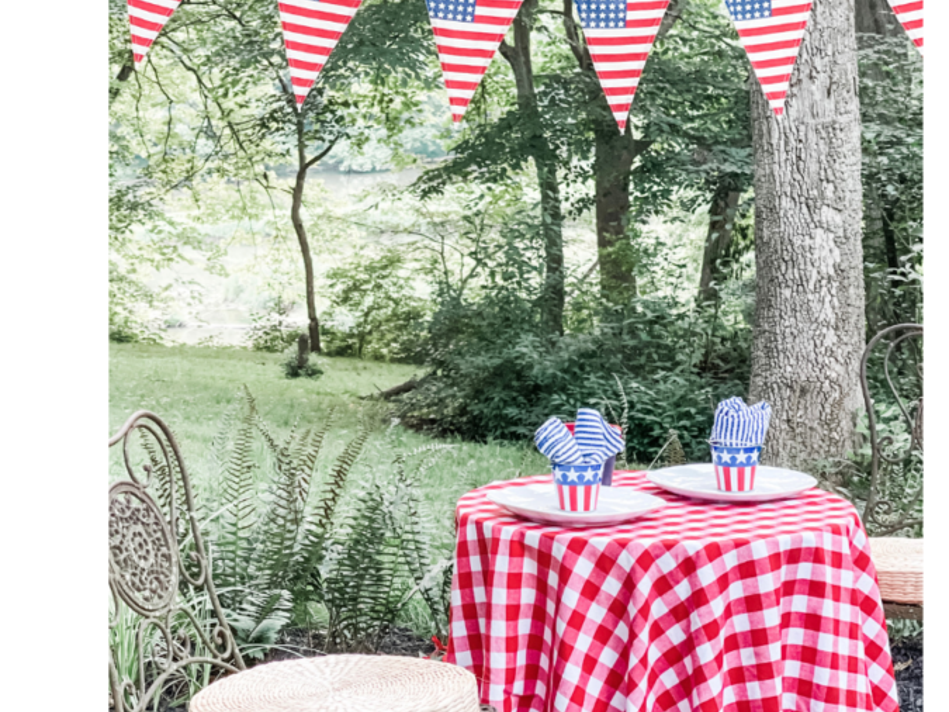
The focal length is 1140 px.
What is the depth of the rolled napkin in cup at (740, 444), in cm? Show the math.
Edges: (741, 399), (722, 491)
True size ≈ 18.3 cm
Size in the image = sqrt((741 - 722)^2 + (491 - 399)^2) = 94 px
Distance = focal length * true size / size in the image = 1140 * 18.3 / 94 = 221.9 cm
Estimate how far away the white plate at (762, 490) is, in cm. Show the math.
Edges: (648, 480), (816, 485)
True size ≈ 33.8 cm
Size in the image = sqrt((816 - 648)^2 + (485 - 480)^2) = 168 px
Distance = focal length * true size / size in the image = 1140 * 33.8 / 168 = 229.4 cm
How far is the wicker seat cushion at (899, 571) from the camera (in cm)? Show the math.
Edges: (897, 537), (897, 603)
True size ≈ 15.1 cm
Size in the image = 603 - 537 = 66 px
Distance = focal length * true size / size in the image = 1140 * 15.1 / 66 = 260.8 cm
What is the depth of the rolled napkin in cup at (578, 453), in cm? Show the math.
Edges: (580, 408), (580, 512)
True size ≈ 18.6 cm
Size in the image = 512 - 408 = 104 px
Distance = focal length * true size / size in the image = 1140 * 18.6 / 104 = 203.9 cm
